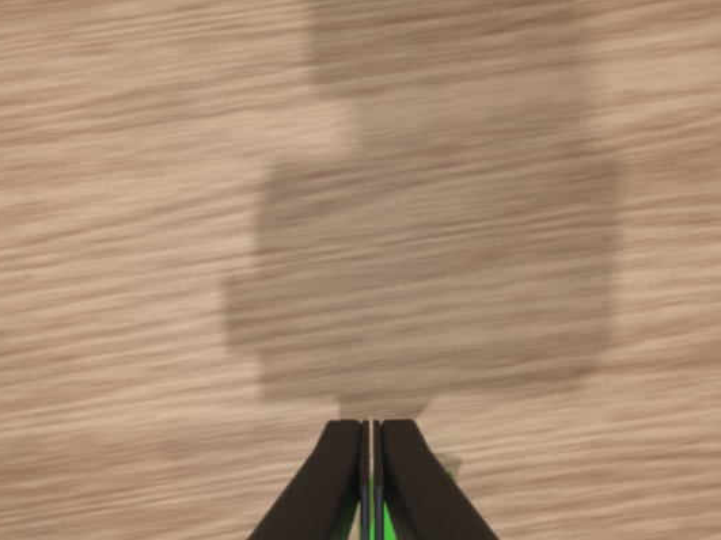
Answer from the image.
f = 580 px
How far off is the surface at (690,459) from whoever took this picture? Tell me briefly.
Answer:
The surface at (690,459) has a depth from the camera of 181 millimetres.
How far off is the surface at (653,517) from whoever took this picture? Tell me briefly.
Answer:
The surface at (653,517) has a depth from the camera of 183 millimetres.
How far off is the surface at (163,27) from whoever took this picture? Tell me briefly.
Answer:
The surface at (163,27) has a depth from the camera of 165 millimetres.
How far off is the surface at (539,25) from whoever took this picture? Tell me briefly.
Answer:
The surface at (539,25) has a depth from the camera of 166 millimetres.
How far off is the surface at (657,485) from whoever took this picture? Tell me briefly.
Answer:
The surface at (657,485) has a depth from the camera of 182 millimetres.
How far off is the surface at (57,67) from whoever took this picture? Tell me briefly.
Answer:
The surface at (57,67) has a depth from the camera of 166 millimetres.
